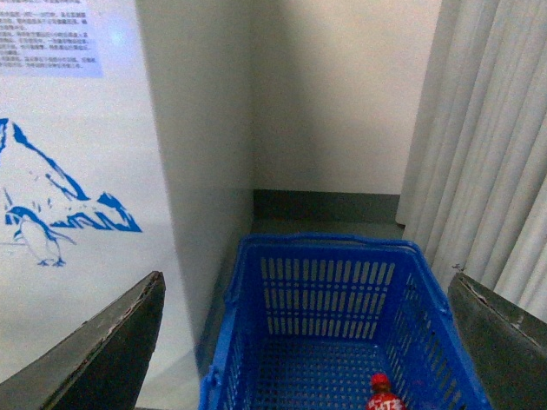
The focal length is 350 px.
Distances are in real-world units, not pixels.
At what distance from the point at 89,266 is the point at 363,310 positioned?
0.515m

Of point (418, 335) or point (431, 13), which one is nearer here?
point (418, 335)

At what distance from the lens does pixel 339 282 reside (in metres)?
0.670

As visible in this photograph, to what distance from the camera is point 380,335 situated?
2.267 feet

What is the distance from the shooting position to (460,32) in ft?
2.162

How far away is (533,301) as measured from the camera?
0.479 m

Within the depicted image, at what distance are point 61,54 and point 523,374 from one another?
12.83 inches

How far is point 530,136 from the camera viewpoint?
0.468 m

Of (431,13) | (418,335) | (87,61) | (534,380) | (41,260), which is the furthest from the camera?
(431,13)

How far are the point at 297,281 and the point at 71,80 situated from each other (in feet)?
1.668

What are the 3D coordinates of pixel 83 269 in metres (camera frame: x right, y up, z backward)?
(-0.205, -0.070, -0.371)

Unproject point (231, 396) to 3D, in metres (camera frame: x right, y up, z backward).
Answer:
(-0.052, -0.238, -0.424)

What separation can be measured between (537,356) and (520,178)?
1.710 feet

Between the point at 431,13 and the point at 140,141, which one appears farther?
the point at 431,13

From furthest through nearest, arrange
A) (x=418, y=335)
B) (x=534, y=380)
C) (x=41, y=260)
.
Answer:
(x=418, y=335)
(x=41, y=260)
(x=534, y=380)

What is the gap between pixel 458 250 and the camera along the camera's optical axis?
0.687 metres

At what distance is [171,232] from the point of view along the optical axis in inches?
13.67

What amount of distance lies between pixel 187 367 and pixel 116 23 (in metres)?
0.423

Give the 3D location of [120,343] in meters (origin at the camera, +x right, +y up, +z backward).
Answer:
(-0.034, -0.031, -0.076)

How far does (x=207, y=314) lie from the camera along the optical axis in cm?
50.8

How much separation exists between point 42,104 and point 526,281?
24.82 inches

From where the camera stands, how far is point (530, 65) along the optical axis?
0.468 metres

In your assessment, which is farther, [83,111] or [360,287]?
[360,287]
